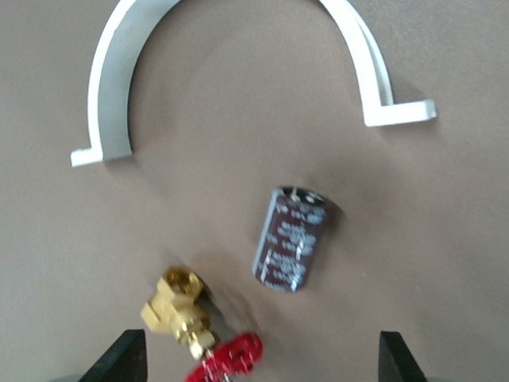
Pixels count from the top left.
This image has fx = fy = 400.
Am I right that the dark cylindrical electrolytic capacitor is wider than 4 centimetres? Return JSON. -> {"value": false}
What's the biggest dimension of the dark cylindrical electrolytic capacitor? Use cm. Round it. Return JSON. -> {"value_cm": 5}
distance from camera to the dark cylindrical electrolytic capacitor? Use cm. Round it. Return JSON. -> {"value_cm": 19}
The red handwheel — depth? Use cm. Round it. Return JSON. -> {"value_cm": 21}
